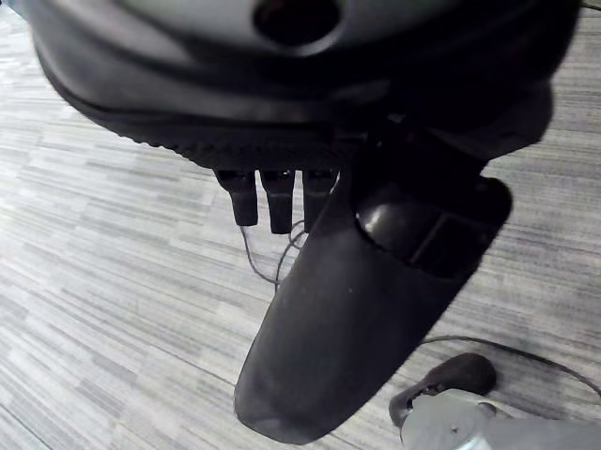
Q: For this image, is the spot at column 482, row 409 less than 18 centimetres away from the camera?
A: No
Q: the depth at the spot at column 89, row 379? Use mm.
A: 798 millimetres from the camera.
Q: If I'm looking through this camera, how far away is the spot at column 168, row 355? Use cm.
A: Around 74.6 centimetres.
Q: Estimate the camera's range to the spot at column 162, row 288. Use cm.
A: It's about 81.6 centimetres away.
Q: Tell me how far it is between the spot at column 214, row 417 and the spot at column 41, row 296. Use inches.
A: Best guess: 30.4 inches.
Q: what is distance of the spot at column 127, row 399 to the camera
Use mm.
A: It's 744 millimetres away.
